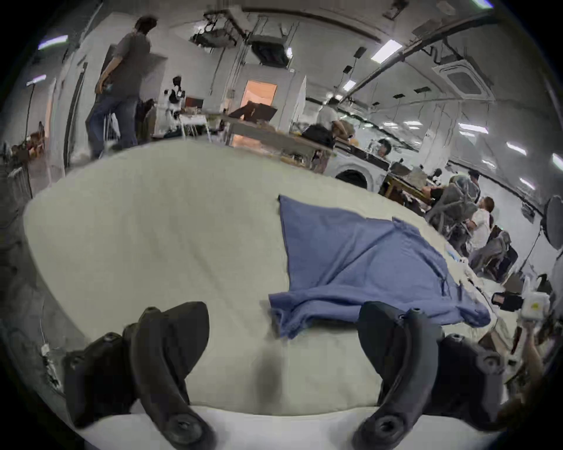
Input: Which object has the greater depth, the spot at pixel (x=356, y=158) or the spot at pixel (x=299, y=332)?
(A) the spot at pixel (x=356, y=158)
(B) the spot at pixel (x=299, y=332)
Output: (A) the spot at pixel (x=356, y=158)
Input: Taking depth into account, what's the distance between the spot at pixel (x=324, y=138) and the spot at pixel (x=159, y=240)?
(A) 136.1 cm
(B) 193.0 cm
Output: (A) 136.1 cm
Input: From where the camera stands, is the spot at pixel (x=163, y=102) or the spot at pixel (x=202, y=190) closer?
(A) the spot at pixel (x=202, y=190)
(B) the spot at pixel (x=163, y=102)
Output: (A) the spot at pixel (x=202, y=190)
